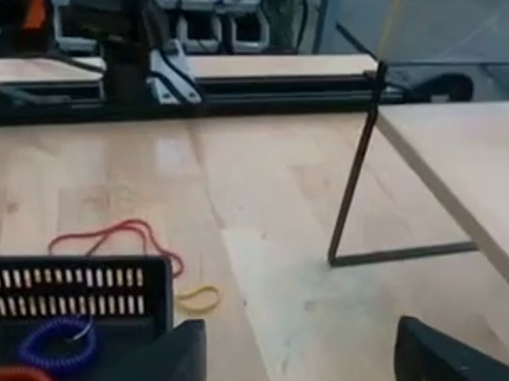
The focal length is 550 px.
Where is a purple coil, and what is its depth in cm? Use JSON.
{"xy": [69, 328], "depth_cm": 38.0}
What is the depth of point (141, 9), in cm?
56.0
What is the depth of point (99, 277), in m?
0.380
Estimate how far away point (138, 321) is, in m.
0.399
